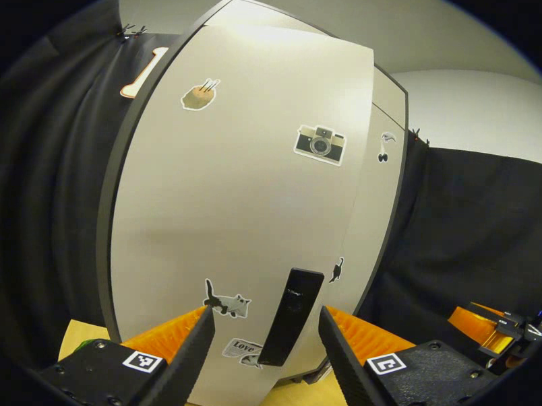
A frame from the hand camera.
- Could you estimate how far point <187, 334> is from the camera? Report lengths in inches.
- 3.6 inches
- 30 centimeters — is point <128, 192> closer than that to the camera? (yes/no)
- Yes
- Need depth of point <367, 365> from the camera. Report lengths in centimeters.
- 5.7 centimeters
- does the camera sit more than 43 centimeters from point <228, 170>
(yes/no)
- No
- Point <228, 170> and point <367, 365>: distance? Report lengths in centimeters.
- 19.1 centimeters
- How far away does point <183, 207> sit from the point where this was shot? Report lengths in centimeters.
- 18.7 centimeters
